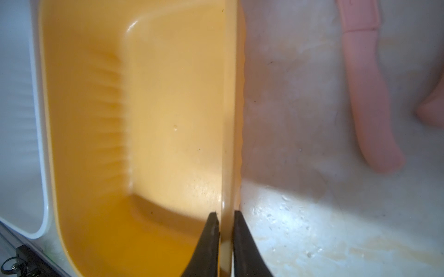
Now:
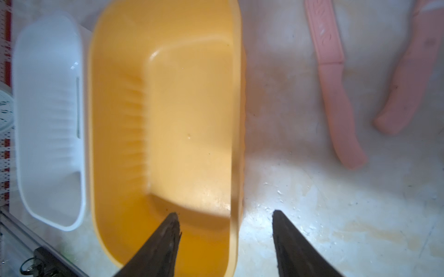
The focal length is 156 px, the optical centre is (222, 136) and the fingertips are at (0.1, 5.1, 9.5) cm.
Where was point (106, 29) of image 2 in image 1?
out of view
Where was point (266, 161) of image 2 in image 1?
[269, 159]
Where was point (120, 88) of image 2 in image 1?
[90, 68]
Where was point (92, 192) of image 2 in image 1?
[55, 195]
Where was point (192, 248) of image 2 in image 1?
[178, 260]
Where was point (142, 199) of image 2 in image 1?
[123, 201]
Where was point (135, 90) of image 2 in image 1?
[110, 71]
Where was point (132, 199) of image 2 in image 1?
[111, 201]
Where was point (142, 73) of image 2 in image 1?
[118, 50]
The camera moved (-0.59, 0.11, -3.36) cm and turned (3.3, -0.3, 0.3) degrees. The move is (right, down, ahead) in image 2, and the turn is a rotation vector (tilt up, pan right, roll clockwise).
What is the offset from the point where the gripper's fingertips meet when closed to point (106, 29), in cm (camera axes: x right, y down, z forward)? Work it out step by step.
Same point in image 1: out of view, so can't triangulate
Depth ≈ 16.1 cm
Right of the camera ≈ -12.0 cm
Down from the camera ≈ -10.4 cm
From the fingertips = (right, down, depth) − fingertips = (-12.0, -10.4, 16.1) − (0.1, 5.1, 9.5) = (-12.1, -15.5, 6.6) cm
Would closing now pinch that exact spot? no
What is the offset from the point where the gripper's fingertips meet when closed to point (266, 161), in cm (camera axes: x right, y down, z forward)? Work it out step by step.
Same point in image 1: (269, 159)
Lens distortion: small
With the camera's turn undone = (269, 159) rotated by (-3.3, 0.3, -0.3) degrees = (271, 168)
Parallax in y = 168 − 161 = 7 px, too small to triangulate
Depth ≈ 16.5 cm
Right of the camera ≈ 4.7 cm
Down from the camera ≈ 2.4 cm
From the fingertips = (right, down, depth) − fingertips = (4.7, 2.4, 16.5) − (0.1, 5.1, 9.5) = (4.6, -2.7, 7.0) cm
Would closing now pinch that exact spot? no
